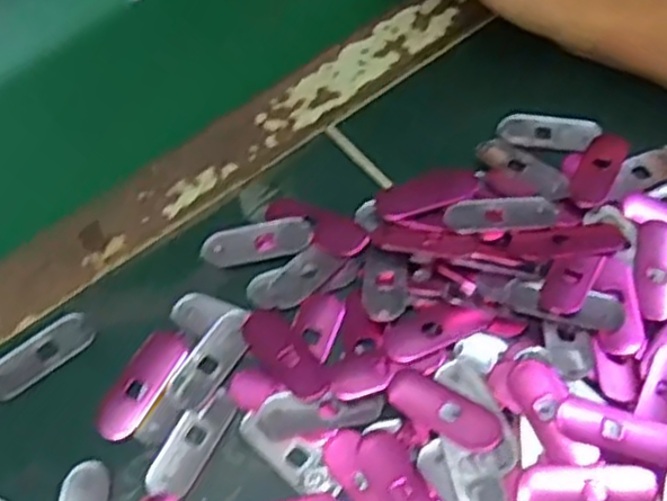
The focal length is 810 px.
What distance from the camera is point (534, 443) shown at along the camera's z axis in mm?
311

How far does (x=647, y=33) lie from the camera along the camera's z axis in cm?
37.6

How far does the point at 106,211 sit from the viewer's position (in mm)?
398

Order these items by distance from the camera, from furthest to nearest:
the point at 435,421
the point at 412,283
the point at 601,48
the point at 601,48, the point at 412,283, the point at 435,421

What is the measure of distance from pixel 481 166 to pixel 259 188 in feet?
0.35

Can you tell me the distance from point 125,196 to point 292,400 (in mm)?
138

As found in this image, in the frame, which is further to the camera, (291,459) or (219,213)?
(219,213)

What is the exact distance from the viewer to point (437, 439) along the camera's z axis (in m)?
0.32

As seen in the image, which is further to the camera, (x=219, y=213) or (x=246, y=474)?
(x=219, y=213)

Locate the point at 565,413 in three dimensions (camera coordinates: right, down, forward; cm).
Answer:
(9.1, 6.4, 31.2)

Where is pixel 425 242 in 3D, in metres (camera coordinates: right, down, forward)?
(0.041, -0.003, 0.365)

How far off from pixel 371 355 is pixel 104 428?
0.12 m

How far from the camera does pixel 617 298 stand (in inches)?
13.40

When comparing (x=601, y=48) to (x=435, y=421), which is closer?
(x=435, y=421)

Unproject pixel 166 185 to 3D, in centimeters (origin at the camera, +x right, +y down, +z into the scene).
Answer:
(-8.1, -3.1, 40.3)

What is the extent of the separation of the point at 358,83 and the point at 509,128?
8.1 cm

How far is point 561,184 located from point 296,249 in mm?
127

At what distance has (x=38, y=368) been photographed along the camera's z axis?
1.158 feet

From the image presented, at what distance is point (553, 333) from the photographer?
0.33 meters

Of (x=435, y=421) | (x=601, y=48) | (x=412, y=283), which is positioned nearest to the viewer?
(x=435, y=421)

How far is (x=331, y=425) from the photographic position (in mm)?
331

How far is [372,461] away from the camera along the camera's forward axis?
322mm

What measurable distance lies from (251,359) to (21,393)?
9.7cm
